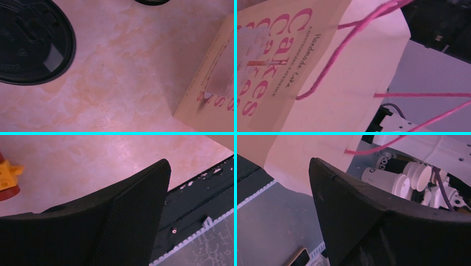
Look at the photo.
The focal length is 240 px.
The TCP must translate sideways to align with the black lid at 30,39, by 19 centimeters left.
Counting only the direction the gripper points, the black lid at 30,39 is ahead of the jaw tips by 12 centimeters.
